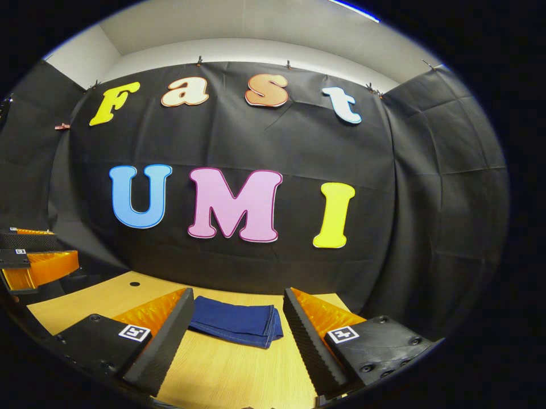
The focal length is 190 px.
[request] quick check: the spot at (377, 255) or the jeans @ (236, 324) closer to cam?
(1) the spot at (377, 255) (2) the jeans @ (236, 324)
[reply] 2
[request] Does the spot at (331, 206) lie beyond 35 centimeters of the camera?
(1) Yes (2) No
[reply] 1
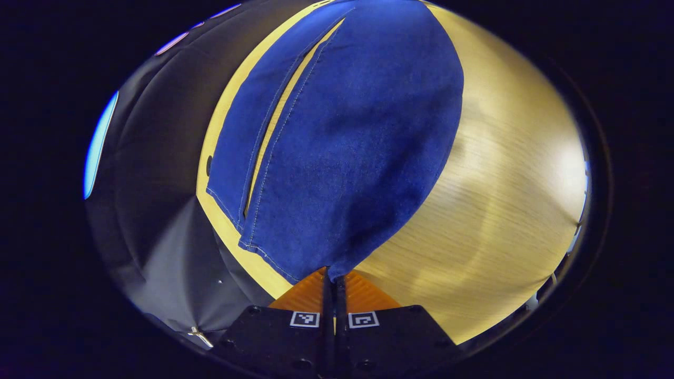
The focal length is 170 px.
[request] Does the spot at (331, 260) lie beyond 5 centimeters of the camera?
(1) Yes (2) No
[reply] 1
